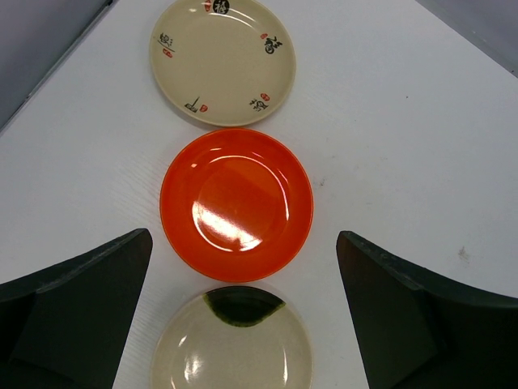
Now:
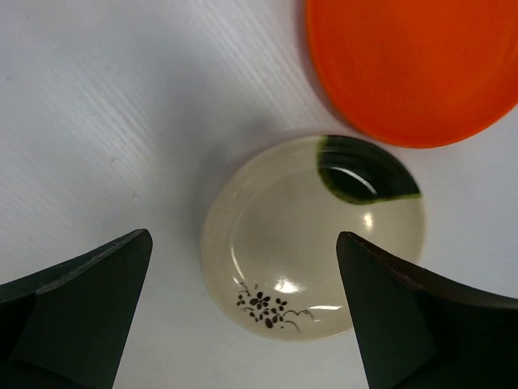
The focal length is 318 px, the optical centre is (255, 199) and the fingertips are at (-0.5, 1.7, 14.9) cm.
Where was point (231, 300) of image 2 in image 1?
out of view
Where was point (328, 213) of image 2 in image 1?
[236, 339]
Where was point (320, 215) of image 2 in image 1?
[232, 343]
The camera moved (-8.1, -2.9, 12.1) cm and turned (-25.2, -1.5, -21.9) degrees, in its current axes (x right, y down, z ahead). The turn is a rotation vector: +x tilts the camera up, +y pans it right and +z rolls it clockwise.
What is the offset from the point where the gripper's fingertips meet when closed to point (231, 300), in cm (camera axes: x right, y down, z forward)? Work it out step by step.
Same point in image 1: out of view, so can't triangulate
Depth by eye ~ 22.6 cm
Right of the camera = (x - centre x) * depth / focal length = (231 - 255) * 22.6 / 318 = -1.7 cm
Down from the camera = (y - centre y) * depth / focal length = (300 - 199) * 22.6 / 318 = 7.2 cm
Offset = (right, down, depth) - fingertips = (-1.7, 7.2, 22.6) - (-0.5, 1.7, 14.9) = (-1.2, 5.5, 7.7) cm
Between the fingers? no
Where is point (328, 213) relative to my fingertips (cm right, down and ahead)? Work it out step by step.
Same point in image 1: (236, 339)
Lens distortion: small
Without the rotation = (236, 339) rotated by (25.2, 1.5, 21.9) degrees = (224, 180)
Disparity in x = 224 - 328 = -104 px
Pixels from centre = 224 - 255 = -31 px
Depth = (focal length * move right - pixels from centre * move ahead) / disparity = (318 * (-8.1) - (-31) * 12.1) / (-104) = (-2575.8 - (-375.1)) / (-104) = -2200.7 / (-104) = 21.2 cm
Right of the camera = (x - centre x) * depth / focal length = (328 - 255) * 21.2 / 318 = 4.9 cm
Down from the camera = (y - centre y) * depth / focal length = (213 - 199) * 21.2 / 318 = 0.9 cm
Offset = (right, down, depth) - fingertips = (4.9, 0.9, 21.2) - (-0.5, 1.7, 14.9) = (5.4, -0.8, 6.3) cm
Between the fingers? no
